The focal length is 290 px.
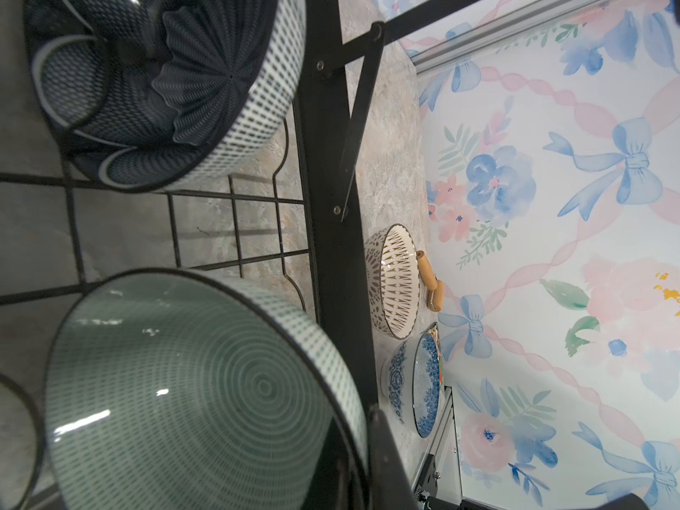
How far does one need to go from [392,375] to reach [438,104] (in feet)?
1.896

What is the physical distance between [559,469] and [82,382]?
2.793ft

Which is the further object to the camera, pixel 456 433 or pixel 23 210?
pixel 456 433

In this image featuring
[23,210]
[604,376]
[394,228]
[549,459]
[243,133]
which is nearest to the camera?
[243,133]

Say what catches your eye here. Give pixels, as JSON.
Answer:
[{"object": "blue floral bowl", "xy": [417, 384]}]

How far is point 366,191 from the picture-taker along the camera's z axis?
0.371m

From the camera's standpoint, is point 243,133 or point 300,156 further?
point 300,156

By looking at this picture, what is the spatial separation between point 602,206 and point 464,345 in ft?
1.265

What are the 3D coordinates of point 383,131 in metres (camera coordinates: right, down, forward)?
(0.066, -0.173, 0.429)

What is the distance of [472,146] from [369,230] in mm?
407

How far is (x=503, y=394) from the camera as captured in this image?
0.630 metres

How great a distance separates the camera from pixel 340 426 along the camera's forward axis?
6.7 cm

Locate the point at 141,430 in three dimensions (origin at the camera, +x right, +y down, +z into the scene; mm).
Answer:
(-76, 64, 115)

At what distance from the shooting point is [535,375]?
59.3 centimetres

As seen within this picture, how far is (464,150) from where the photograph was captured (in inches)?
24.72

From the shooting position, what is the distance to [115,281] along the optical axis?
9.0cm

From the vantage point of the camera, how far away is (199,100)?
134mm

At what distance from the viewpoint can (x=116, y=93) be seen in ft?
0.416
